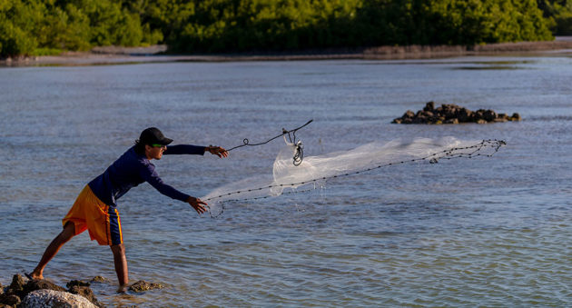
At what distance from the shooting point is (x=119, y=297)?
16.8 metres

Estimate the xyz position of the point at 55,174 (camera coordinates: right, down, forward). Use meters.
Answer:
(-4.73, 0.43, 33.19)

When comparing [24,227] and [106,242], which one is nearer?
[106,242]

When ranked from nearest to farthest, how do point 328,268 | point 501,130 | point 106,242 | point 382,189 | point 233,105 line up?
point 106,242
point 328,268
point 382,189
point 501,130
point 233,105

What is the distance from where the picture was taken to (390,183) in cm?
2987

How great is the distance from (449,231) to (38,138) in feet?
87.4

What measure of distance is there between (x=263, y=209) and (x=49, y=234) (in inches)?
174

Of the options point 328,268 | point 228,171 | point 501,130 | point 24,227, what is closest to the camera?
point 328,268

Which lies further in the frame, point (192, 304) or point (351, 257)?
point (351, 257)

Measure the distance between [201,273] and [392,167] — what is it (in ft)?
49.8

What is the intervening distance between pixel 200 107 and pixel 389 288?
53.4 metres

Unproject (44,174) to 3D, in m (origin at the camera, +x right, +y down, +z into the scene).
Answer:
(-4.97, 0.43, 33.16)

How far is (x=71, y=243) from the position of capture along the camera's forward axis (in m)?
21.5

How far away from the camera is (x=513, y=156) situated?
119ft

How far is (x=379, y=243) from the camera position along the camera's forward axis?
2089 cm

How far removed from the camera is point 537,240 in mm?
20844

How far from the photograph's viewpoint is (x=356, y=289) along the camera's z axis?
17.3 metres

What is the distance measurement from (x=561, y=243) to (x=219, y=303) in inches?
222

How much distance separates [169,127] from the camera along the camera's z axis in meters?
54.0

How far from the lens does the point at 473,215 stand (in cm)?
2400

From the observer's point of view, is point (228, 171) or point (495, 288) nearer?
point (495, 288)

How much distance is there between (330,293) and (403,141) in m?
4.31

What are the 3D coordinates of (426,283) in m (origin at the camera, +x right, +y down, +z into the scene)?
(1.53, 1.41, 17.59)
